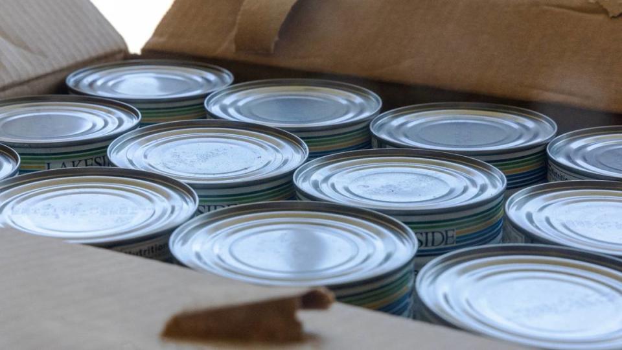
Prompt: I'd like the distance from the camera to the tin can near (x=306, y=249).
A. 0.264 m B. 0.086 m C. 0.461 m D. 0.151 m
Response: C

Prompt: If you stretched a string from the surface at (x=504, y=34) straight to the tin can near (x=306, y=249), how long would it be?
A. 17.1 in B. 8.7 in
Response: B

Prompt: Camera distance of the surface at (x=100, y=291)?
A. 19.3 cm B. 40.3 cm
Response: B

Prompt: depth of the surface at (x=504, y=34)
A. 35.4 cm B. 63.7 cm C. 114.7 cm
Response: B

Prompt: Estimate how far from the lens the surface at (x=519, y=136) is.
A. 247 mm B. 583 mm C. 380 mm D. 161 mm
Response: B

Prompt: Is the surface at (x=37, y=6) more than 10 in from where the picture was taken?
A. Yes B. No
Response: A

